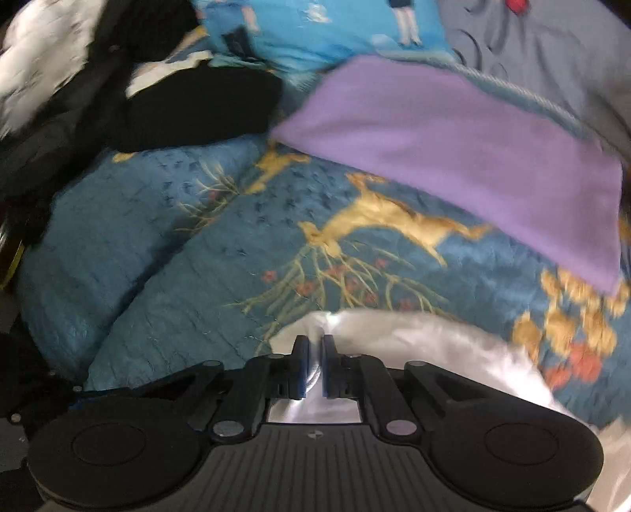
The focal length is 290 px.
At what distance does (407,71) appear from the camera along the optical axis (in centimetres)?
33.4

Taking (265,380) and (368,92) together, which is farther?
(368,92)

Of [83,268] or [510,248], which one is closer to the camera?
[510,248]

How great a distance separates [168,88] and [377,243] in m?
0.43

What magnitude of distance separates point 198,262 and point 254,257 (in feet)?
0.20

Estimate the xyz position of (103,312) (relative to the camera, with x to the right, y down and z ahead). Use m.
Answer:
(-0.240, 0.043, 0.264)

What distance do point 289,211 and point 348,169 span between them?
6.8cm

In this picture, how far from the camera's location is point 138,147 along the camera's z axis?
12.35 inches

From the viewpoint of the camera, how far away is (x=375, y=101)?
0.989ft

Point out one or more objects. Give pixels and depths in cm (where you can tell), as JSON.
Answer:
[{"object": "white garment", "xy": [434, 338]}, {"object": "soft quilt", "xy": [165, 252], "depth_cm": 30.2}, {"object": "purple cloth", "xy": [473, 157], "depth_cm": 24.0}, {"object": "bright blue printed pillow", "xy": [327, 31], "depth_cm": 30.6}]

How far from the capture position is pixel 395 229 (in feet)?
0.78

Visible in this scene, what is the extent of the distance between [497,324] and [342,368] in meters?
0.17

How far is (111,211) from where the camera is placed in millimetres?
293

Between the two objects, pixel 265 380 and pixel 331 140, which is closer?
pixel 265 380

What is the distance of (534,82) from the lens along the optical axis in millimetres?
295

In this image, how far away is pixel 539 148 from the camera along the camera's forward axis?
24.9 centimetres

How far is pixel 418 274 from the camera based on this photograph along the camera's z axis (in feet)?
0.72

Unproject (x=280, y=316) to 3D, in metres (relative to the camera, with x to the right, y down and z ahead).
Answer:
(-0.027, 0.031, 0.216)
